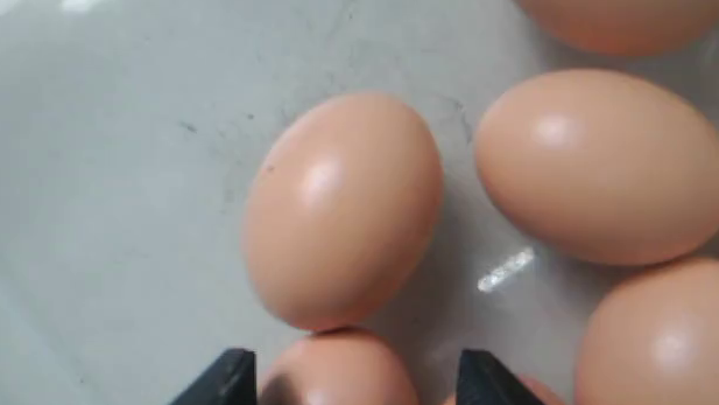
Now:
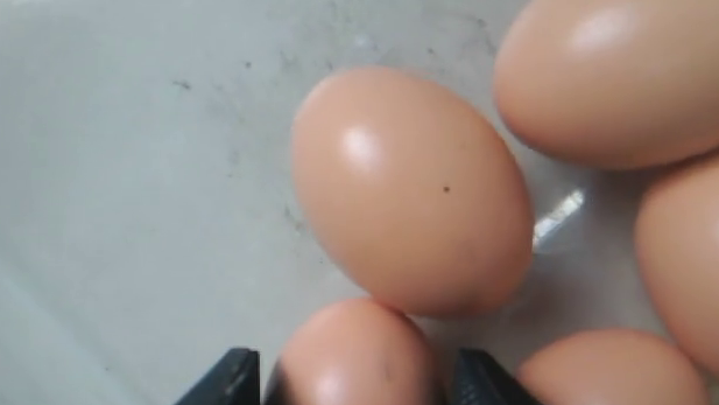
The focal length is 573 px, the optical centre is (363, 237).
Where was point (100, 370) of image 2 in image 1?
[74, 386]
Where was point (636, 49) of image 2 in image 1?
[583, 147]
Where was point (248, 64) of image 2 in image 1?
[251, 116]
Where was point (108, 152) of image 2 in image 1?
[110, 181]
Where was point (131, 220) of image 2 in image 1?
[123, 245]
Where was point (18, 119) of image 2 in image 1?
[27, 143]
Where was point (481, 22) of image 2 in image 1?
[458, 104]
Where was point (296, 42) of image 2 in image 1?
[295, 102]
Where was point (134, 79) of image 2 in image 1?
[143, 119]
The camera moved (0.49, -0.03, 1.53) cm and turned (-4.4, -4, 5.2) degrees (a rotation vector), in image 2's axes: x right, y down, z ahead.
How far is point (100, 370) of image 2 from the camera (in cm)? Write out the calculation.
In image 1: (74, 386)
Lens distortion: small
With the camera's turn undone = (74, 386) rotated by (4.4, 4, -5.2) degrees = (139, 359)
Disparity in x = 139 − 100 = 39 px
Pixels from centre = 139 − 363 = -224 px
Depth = (focal length × move right − pixels from centre × move ahead) / disparity = (573 × 0.49 − (-224) × 1.53) / 39 = (280.77 − (-342.72)) / 39 = 623.49 / 39 = 16.0 cm
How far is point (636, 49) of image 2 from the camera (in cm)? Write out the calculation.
In image 1: (583, 147)
Lens distortion: small
With the camera's turn undone = (583, 147) rotated by (4.4, 4, -5.2) degrees = (623, 75)
Disparity in y = 75 − 49 = 26 px
Pixels from centre = 75 − 237 = -162 px
Depth = (focal length × move down − pixels from centre × move ahead) / disparity = (573 × (-0.03) − (-162) × 1.53) / 26 = (-17.19 − (-247.86)) / 26 = 230.67 / 26 = 8.9 cm
